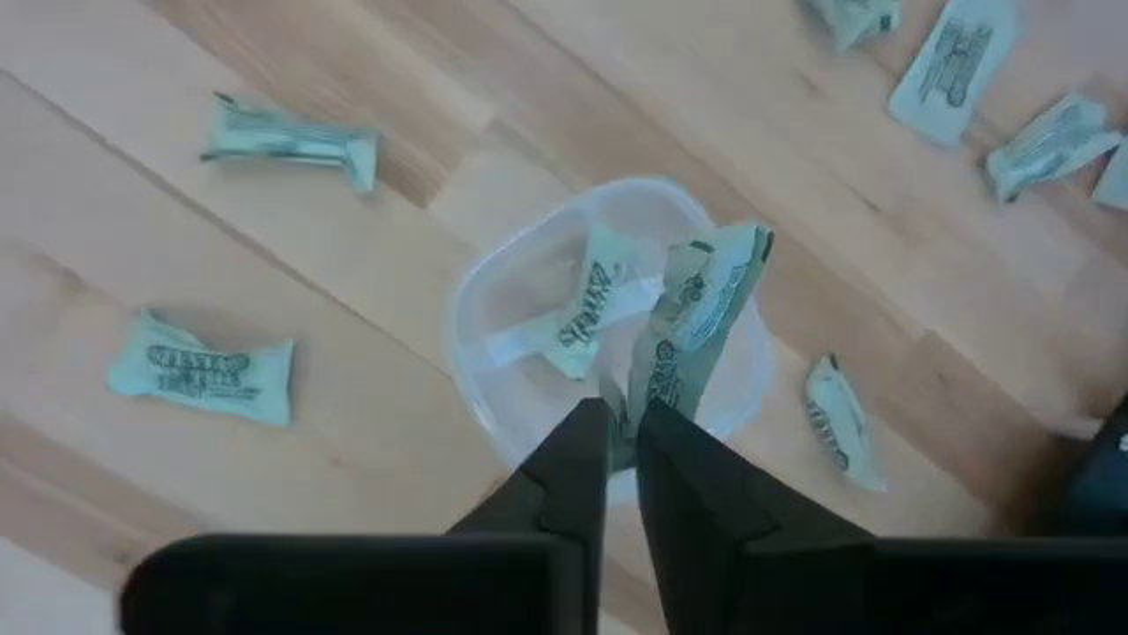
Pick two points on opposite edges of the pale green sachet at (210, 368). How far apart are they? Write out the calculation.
Real span ≈ 5.4 cm
Opposite edges: (124, 351), (288, 385)
Apparent span = sqrt((288 - 124)^2 + (385 - 351)^2) = 167 px
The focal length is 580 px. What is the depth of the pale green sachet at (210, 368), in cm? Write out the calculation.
Distance = focal length * real span / apparent span = 580 * 5.4 / 167 = 18.8 cm
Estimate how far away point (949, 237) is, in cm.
24.1
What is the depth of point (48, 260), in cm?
19.2
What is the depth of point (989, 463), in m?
0.254
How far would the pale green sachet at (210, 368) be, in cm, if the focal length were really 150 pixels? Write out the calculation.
Distance = focal length * real span / apparent span = 150 * 5.4 / 167 = 4.9 cm
